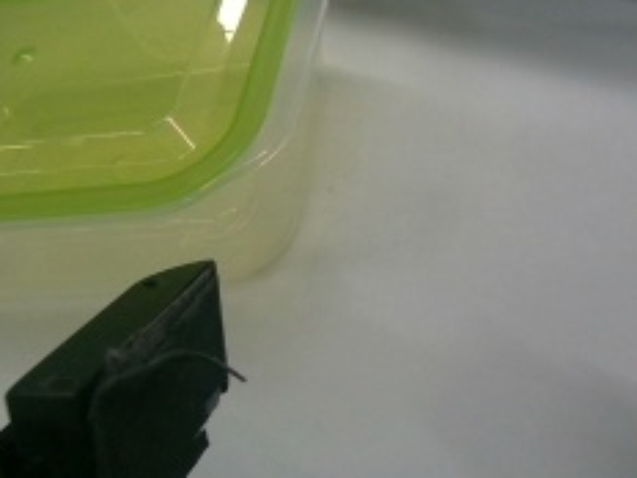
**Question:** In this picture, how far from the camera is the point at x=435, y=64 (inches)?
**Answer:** about 7.5 in

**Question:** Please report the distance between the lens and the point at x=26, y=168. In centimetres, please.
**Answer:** about 14.4 cm

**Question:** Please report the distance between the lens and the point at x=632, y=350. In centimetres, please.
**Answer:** about 12.1 cm

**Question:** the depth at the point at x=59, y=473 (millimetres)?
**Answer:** about 66 mm

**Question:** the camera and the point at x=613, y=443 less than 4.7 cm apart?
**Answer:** no

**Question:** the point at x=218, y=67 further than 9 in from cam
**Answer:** no

